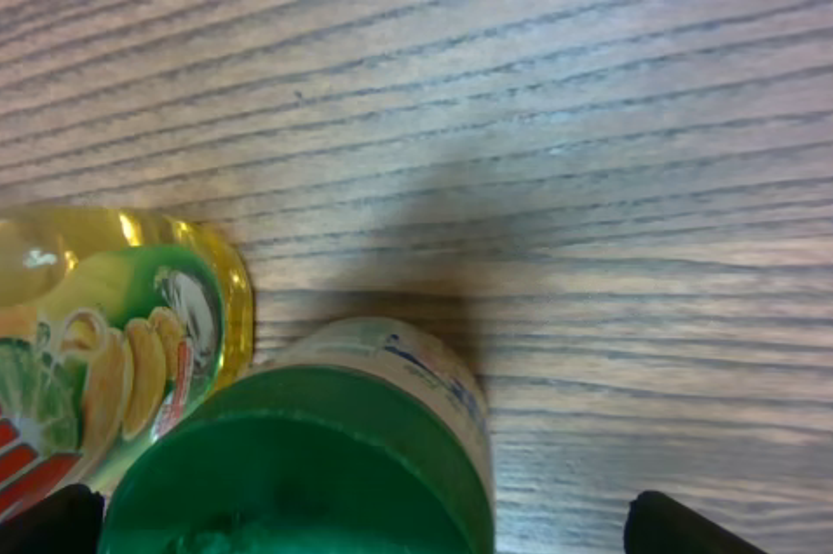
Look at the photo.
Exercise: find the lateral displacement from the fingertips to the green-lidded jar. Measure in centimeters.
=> Estimate: 1.1 cm to the left.
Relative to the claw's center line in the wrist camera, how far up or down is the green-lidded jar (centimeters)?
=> Estimate: 1.2 cm up.
